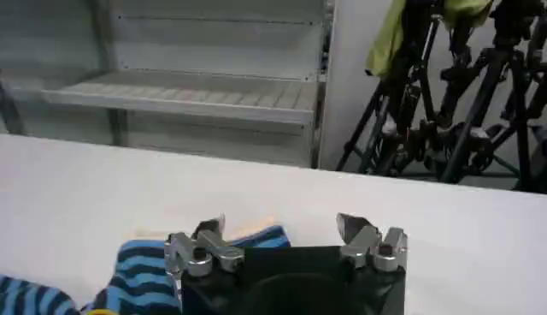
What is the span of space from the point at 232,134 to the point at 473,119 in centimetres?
89.1

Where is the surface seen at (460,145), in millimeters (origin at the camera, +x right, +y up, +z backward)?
(558, 54, -853)

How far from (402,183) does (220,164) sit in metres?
0.245

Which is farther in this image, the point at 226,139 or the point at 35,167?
the point at 226,139

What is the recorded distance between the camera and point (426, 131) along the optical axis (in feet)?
2.825

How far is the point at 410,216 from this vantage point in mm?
306

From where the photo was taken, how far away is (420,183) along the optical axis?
0.368 metres

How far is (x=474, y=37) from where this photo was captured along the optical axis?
101.1cm

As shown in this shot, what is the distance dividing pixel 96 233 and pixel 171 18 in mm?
1080

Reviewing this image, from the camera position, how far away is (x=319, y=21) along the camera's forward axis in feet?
3.328

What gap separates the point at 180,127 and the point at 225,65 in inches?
14.03

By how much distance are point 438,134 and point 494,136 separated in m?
0.254

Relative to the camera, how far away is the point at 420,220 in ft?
0.986

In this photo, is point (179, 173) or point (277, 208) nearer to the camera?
point (277, 208)

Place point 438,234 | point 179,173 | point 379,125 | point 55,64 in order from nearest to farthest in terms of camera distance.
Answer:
point 438,234 < point 179,173 < point 379,125 < point 55,64

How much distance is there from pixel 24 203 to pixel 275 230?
0.919ft

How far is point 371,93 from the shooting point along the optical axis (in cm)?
117.5

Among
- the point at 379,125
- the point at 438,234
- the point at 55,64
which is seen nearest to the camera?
the point at 438,234

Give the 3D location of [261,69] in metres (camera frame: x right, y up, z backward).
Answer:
(-0.059, 0.370, -1.129)

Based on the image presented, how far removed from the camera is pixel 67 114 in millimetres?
1057

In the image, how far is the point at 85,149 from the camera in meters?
0.426

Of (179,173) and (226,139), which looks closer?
(179,173)

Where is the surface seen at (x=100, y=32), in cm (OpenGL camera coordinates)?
(-73.0, 53.6, -116.0)
